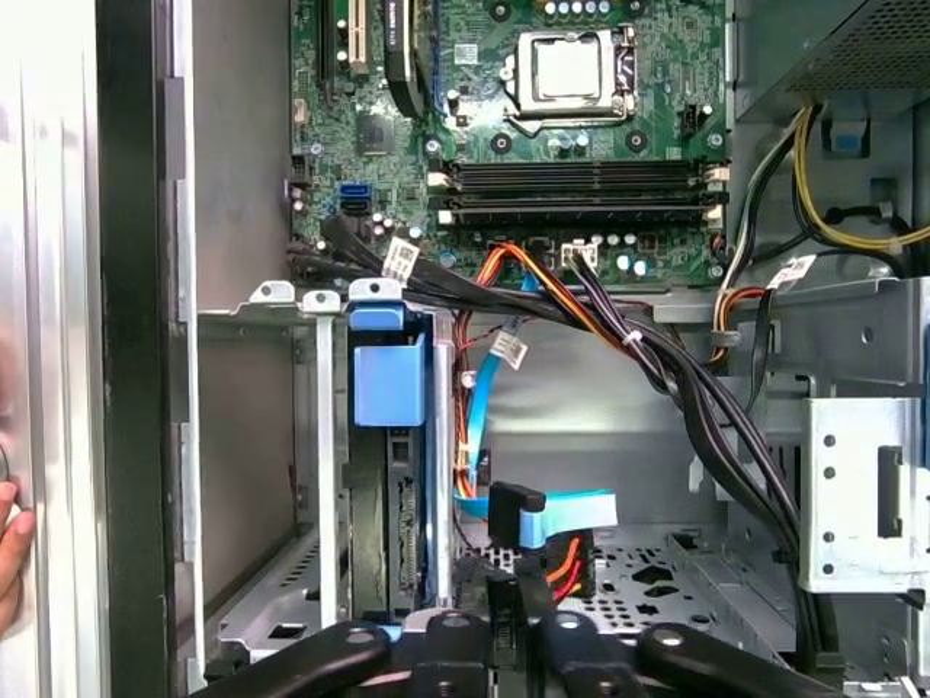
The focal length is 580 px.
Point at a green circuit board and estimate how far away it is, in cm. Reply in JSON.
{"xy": [353, 138], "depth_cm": 32.6}
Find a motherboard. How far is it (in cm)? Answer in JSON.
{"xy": [557, 130], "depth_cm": 32.1}
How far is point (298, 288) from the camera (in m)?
0.334
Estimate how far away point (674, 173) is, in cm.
31.2
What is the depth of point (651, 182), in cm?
31.3
